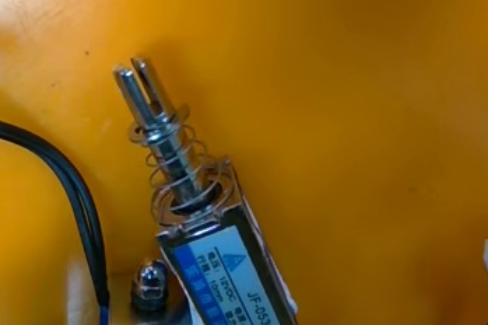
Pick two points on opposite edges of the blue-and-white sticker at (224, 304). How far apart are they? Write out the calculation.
Physical size ≈ 1.0 cm
Opposite edges: (203, 314), (262, 287)
Apparent size = sqrt((262 - 203)^2 + (314 - 287)^2) = 65 px
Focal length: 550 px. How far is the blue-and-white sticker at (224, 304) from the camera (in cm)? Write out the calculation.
Depth = focal length * physical size / apparent size = 550 * 1.0 / 65 = 8.5 cm
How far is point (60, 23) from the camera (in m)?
0.08
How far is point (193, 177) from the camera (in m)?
0.08
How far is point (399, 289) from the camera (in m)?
0.10
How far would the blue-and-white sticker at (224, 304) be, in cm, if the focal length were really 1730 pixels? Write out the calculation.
Depth = focal length * physical size / apparent size = 1730 * 1.0 / 65 = 26.6 cm
